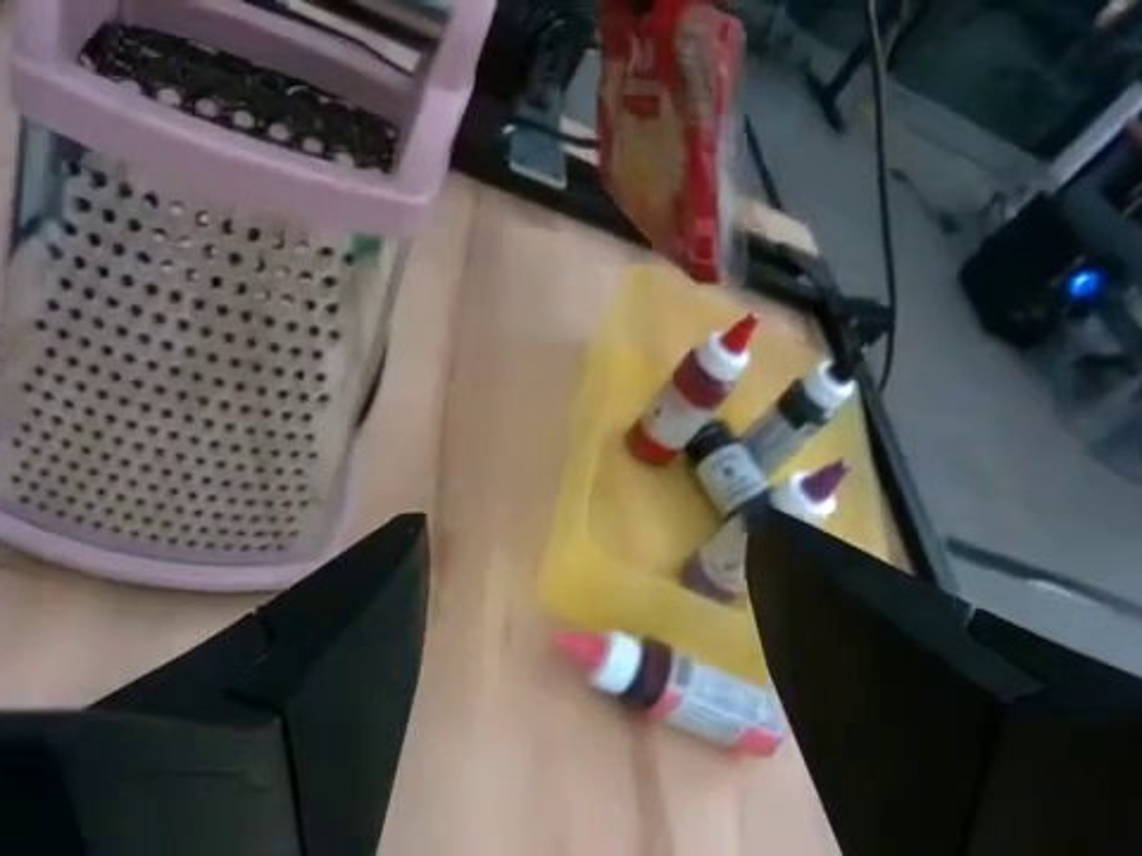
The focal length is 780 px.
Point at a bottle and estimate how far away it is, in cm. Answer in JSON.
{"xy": [688, 693], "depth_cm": 36.2}
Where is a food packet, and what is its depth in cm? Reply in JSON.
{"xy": [672, 43], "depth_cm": 34.8}
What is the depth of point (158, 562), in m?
0.314
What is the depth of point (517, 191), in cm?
65.1
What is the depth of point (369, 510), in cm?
39.4
